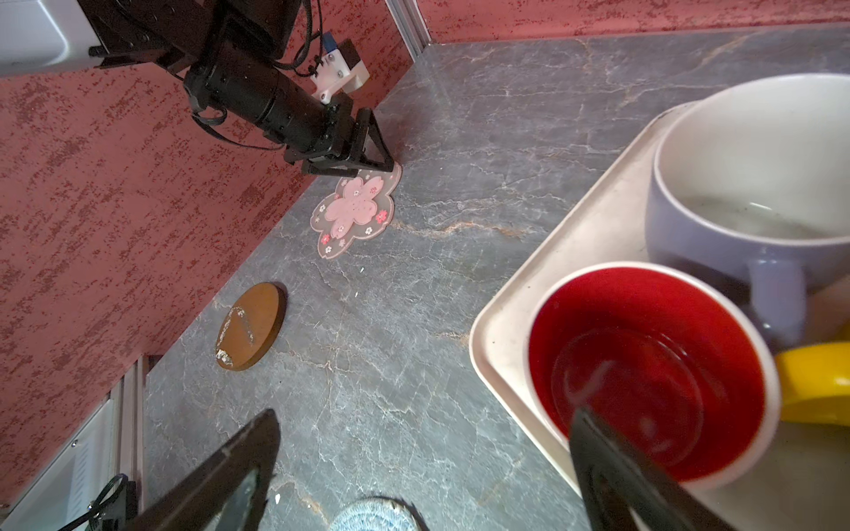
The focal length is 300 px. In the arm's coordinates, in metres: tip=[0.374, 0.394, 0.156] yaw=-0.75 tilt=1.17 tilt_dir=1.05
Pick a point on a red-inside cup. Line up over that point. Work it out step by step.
Red-inside cup: at (644, 347)
Where the gripper would land: (519, 462)
Offset right in the image: about 0.087 m
Offset up in the image: about 0.049 m
Image right, in the arm's axes = (cos(yaw), sin(yaw)) = (cos(-0.75), sin(-0.75)) = (0.732, -0.682)
Image up, in the arm's axes = (-sin(yaw), cos(yaw)) = (0.682, 0.732)
Move = offset right * image right + offset up * image up = 0.087 * (0.732, -0.682) + 0.049 * (0.682, 0.732) = (0.097, -0.023) m
Target = tip + move = (0.374, 0.394) + (0.097, -0.023) = (0.471, 0.371) m
Distance to move = sqrt(0.097^2 + (-0.023)^2) = 0.100 m
Already lined up (within 0.02 m)? 0.100 >= 0.02, so no
